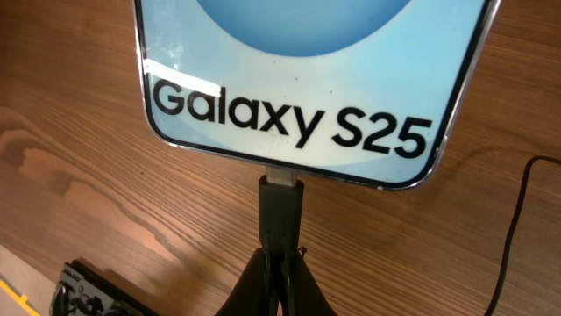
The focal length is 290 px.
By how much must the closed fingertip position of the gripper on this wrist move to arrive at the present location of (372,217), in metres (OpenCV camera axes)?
(0.116, 0.038, 0.250)

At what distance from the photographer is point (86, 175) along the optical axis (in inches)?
18.70

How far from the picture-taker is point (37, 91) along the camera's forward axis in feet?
1.695

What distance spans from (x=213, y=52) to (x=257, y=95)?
0.014 meters

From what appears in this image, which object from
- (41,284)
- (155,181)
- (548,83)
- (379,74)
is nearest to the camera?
(379,74)

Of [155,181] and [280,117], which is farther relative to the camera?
[155,181]

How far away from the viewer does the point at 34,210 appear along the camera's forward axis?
1.661 ft

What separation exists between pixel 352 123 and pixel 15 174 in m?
0.685

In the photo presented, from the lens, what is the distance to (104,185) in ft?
1.519

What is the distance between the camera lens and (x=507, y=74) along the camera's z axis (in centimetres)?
31.2

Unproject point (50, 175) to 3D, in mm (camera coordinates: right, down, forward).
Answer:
(-403, 32, 499)

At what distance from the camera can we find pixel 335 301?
35.3cm

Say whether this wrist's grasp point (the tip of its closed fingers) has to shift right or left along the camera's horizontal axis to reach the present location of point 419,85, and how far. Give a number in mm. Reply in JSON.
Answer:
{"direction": "right", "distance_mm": 29}

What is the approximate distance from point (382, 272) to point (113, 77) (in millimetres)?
497

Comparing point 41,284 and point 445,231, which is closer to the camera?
point 445,231

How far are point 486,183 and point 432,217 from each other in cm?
6.8

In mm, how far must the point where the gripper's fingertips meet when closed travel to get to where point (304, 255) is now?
289

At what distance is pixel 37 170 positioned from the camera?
1.667ft

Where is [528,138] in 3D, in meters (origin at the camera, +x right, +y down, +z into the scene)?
(0.271, -0.021, 0.304)

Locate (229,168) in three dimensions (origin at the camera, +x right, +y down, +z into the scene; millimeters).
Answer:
(-68, 15, 401)

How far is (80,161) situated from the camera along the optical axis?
1.574 feet

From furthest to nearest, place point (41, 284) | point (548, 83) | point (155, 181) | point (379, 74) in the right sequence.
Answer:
point (41, 284) → point (155, 181) → point (548, 83) → point (379, 74)

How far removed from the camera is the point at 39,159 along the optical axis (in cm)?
50.8

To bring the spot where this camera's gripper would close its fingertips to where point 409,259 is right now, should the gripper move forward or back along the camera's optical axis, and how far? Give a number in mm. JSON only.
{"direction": "forward", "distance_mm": 237}

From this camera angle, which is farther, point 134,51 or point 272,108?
point 134,51

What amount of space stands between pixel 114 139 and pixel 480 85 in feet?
1.703

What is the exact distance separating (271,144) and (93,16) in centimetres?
57.8
